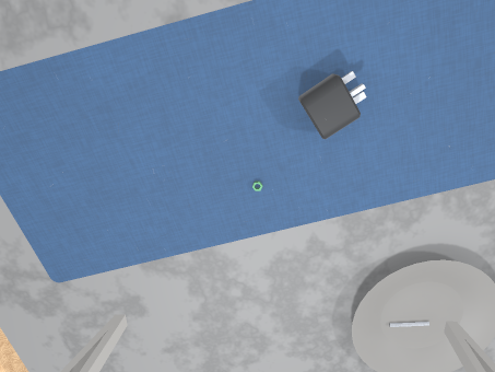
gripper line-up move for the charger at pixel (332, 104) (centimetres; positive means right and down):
(4, -4)
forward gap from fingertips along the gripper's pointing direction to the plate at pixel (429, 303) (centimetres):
30
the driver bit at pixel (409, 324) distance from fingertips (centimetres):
41
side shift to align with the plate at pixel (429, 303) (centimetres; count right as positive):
18
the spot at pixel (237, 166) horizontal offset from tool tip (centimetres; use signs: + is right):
-5
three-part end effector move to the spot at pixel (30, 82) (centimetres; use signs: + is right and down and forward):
(-25, -6, 27)
